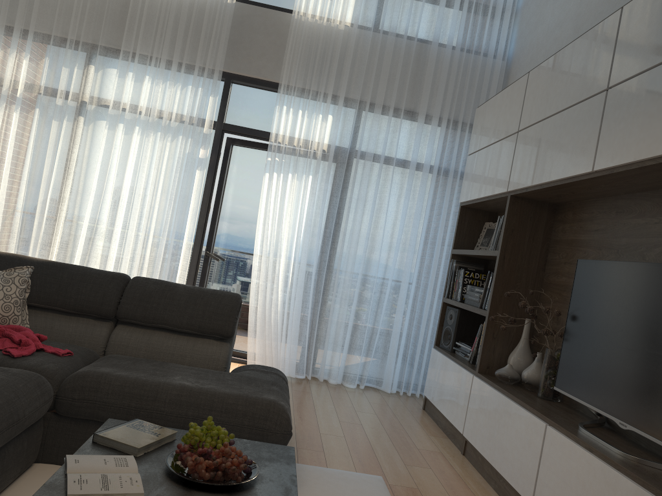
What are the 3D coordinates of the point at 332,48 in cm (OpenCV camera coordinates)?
(1, -173, 497)

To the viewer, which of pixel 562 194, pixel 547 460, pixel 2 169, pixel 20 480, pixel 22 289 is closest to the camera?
pixel 20 480

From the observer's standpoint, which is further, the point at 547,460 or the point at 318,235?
the point at 318,235

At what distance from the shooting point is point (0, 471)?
2025 millimetres

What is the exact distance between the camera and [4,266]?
3.14 meters

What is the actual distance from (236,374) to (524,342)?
5.82 ft

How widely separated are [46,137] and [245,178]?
169cm

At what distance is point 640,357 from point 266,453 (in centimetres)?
157

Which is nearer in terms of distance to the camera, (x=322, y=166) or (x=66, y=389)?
(x=66, y=389)

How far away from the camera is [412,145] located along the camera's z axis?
4.94 meters

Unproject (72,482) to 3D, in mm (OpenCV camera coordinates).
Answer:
(-691, 627, 1534)

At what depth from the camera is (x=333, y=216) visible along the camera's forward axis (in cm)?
487

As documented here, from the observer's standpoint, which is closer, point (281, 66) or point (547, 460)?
point (547, 460)

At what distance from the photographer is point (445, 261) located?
16.8 ft

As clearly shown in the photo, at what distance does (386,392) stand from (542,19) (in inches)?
131

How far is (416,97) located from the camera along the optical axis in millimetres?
5072

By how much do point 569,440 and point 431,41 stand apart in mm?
3639

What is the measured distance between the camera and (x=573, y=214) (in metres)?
3.43

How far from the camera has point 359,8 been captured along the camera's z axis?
485 centimetres

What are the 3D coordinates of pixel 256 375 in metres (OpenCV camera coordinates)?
(-0.39, 0.67, 2.99)

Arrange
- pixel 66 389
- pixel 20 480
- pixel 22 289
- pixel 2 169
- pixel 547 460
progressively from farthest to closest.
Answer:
1. pixel 2 169
2. pixel 22 289
3. pixel 547 460
4. pixel 66 389
5. pixel 20 480

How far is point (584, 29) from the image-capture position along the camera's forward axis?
377 centimetres

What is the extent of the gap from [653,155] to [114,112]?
4.00 meters
